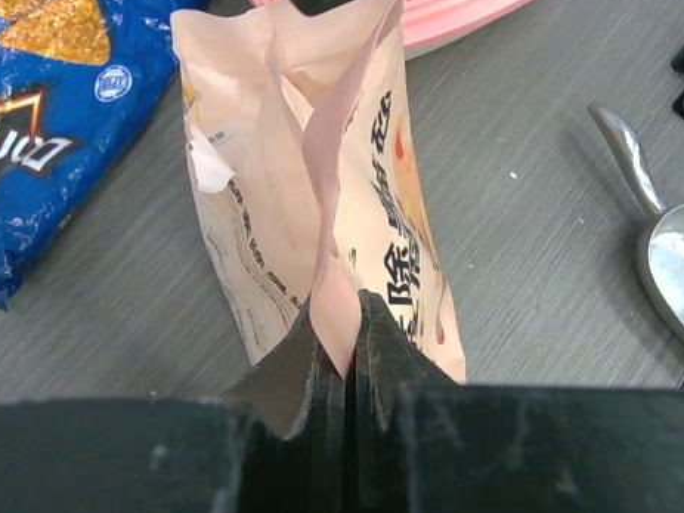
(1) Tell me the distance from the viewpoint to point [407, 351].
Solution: 3.9 inches.
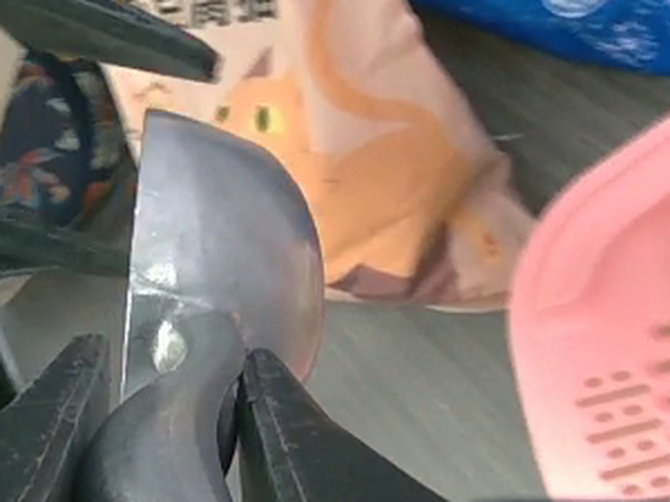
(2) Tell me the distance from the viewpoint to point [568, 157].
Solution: 18.3 inches.
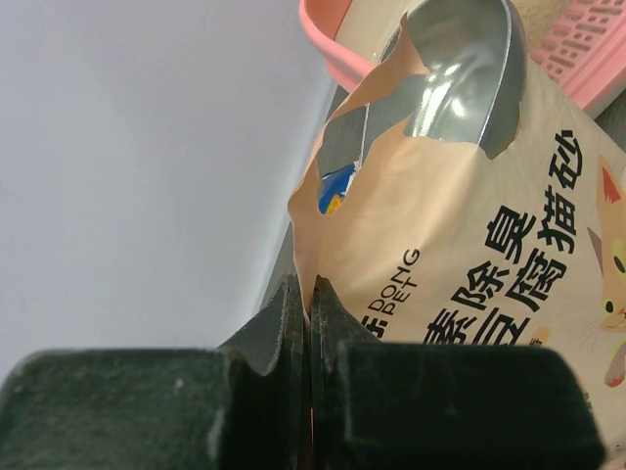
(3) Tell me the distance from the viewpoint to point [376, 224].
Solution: 6.5 inches.
